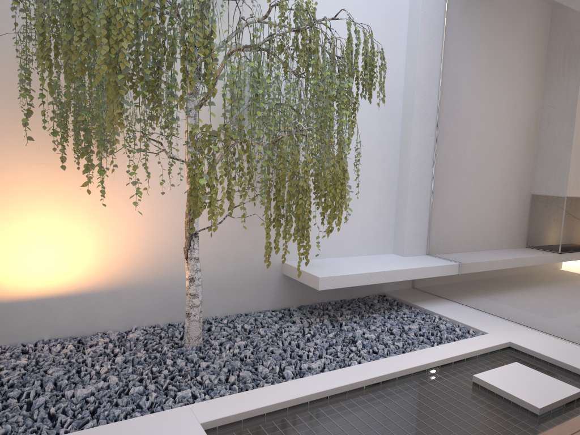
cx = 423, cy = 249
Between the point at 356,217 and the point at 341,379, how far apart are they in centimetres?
206

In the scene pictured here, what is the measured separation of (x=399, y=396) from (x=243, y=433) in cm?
83

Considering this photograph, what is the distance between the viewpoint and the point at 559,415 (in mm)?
2555

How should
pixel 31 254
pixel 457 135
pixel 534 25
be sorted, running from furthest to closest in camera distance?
1. pixel 457 135
2. pixel 534 25
3. pixel 31 254

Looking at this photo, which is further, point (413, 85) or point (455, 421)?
point (413, 85)

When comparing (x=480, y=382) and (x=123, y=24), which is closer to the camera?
(x=123, y=24)

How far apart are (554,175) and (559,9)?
1.23 metres

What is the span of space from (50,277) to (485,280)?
3.20 m

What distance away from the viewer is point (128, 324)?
343 centimetres

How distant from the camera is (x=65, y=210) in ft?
10.2

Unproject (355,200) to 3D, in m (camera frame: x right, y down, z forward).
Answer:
(-0.65, -0.46, 4.45)

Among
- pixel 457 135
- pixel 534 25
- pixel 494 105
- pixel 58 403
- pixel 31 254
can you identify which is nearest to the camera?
pixel 58 403

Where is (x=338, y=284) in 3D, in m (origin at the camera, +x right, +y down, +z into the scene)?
(-0.66, 0.27, 3.70)

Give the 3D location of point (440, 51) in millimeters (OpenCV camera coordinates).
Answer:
(126, -1897, 4565)

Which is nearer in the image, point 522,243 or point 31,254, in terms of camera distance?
point 31,254

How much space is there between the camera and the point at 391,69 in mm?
4469

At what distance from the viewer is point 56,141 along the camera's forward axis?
7.71ft

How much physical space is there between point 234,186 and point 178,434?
3.83 feet

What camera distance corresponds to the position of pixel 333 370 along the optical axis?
2936mm

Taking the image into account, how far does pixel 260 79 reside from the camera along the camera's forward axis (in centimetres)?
229

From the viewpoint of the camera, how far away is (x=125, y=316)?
342cm

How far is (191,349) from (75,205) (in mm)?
1226

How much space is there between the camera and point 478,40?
420cm
